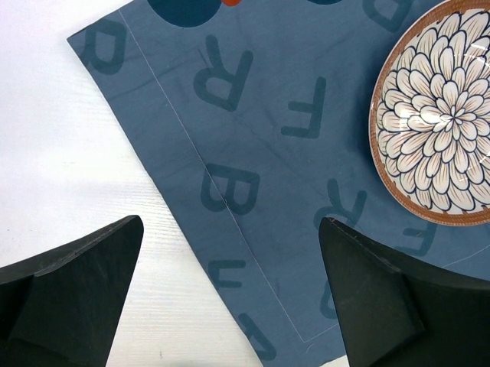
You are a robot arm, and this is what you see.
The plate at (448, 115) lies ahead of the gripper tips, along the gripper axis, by 6.2 in.
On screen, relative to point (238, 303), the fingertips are higher.
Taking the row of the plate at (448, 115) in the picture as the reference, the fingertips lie below it.
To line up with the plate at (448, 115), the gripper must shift right.
